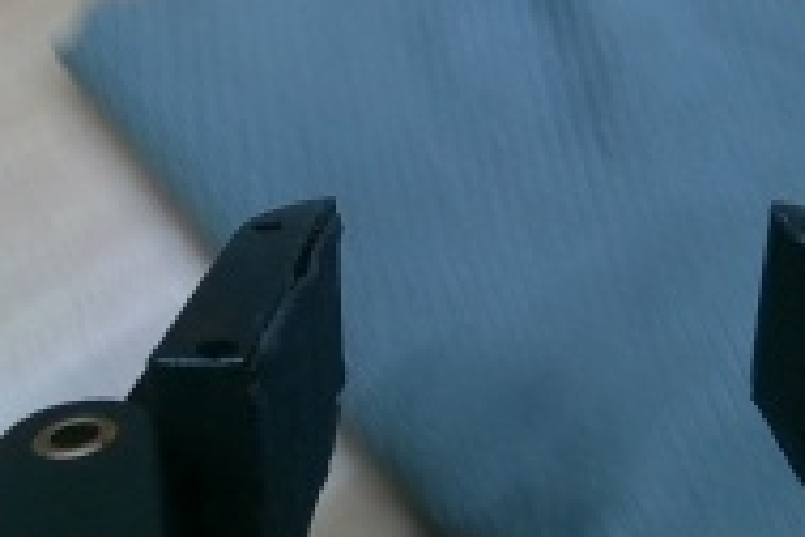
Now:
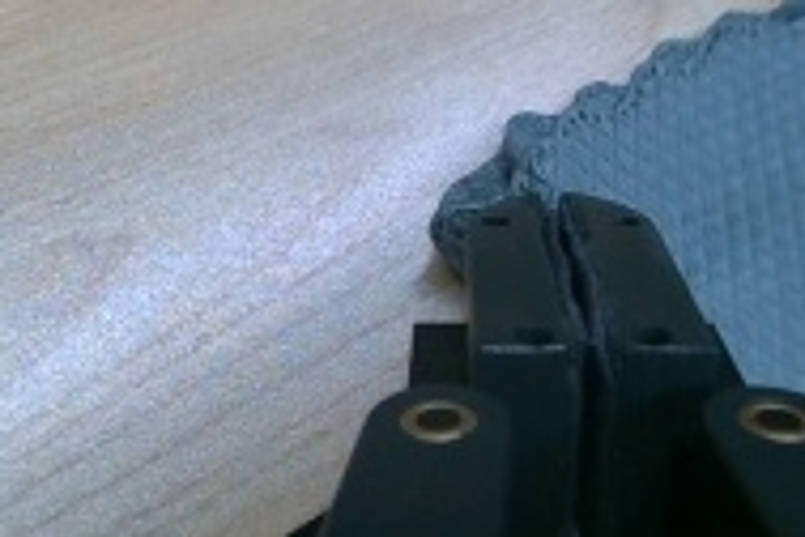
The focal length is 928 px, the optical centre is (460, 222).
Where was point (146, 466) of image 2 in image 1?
out of view
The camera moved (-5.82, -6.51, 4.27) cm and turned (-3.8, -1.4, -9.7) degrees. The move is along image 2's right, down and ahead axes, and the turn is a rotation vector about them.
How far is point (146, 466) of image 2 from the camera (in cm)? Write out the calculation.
Match in image 1: out of view, so can't triangulate
Depth by eye ≈ 10.2 cm
